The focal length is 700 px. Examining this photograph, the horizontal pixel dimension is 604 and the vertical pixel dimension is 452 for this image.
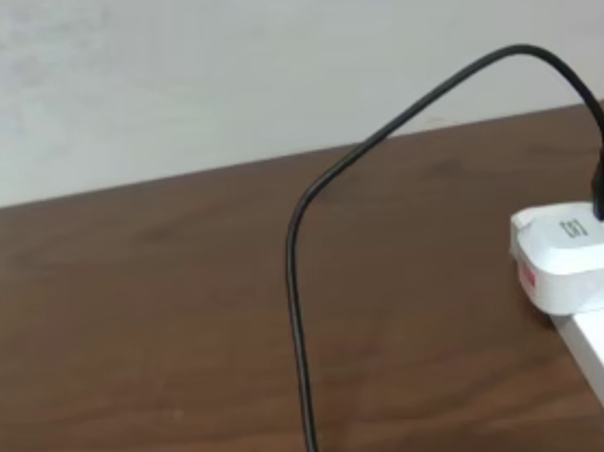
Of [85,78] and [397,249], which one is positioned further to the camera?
[85,78]

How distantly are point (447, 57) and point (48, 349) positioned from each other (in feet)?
1.261

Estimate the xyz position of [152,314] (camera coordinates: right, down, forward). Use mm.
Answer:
(-92, 55, 434)

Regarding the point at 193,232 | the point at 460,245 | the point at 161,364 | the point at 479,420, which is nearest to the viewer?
the point at 479,420

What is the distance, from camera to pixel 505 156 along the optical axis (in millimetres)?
525

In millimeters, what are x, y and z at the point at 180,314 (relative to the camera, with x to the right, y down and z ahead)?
(-74, 54, 428)

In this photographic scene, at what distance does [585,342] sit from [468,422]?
0.065 metres

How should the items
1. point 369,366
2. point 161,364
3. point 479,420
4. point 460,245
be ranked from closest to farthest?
point 479,420 < point 369,366 < point 161,364 < point 460,245

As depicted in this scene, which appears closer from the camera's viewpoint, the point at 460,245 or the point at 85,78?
the point at 460,245

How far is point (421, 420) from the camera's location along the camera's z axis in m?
0.317

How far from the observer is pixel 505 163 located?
1.699 ft

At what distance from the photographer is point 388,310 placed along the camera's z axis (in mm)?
392

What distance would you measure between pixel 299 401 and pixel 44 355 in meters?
0.170

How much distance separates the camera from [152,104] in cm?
59.9

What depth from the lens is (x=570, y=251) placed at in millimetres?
323

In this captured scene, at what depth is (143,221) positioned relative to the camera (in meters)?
0.548

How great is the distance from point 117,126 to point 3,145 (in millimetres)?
101

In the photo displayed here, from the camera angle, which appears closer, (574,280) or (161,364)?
(574,280)

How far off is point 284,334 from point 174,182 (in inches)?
9.93

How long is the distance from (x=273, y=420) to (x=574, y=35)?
0.426m

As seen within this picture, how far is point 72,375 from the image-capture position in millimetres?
397

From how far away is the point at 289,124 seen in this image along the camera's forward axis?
2.008ft

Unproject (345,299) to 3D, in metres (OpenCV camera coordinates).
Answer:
(0.025, 0.043, 0.410)
